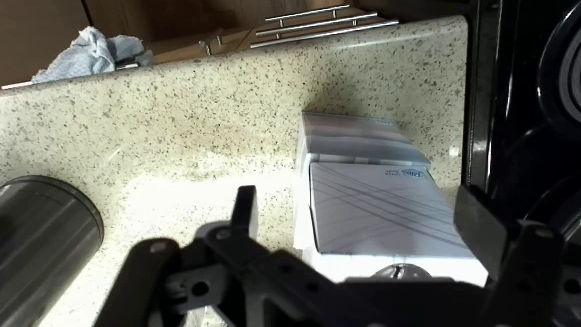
Prompt: Is the spot at (480, 49) nearer to the point the photo was taken from than the spot at (355, 185)? Reply YES or NO.
Response: NO

Prompt: What's the camera depth reading for the spot at (187, 19) in inches? Leave out the unit.
Response: 47.9

Prompt: Identify the one closer to the camera: the spot at (544, 96) or the spot at (212, 299).
Response: spot at (212, 299)

Prompt: How far into the scene is the spot at (334, 316), counting from the camera in inches? Leave out the unit.
Response: 2.9

Prompt: Say how far the spot at (480, 49) is from the spot at (212, 299). Use inches. Leave out the unit.
Response: 16.6

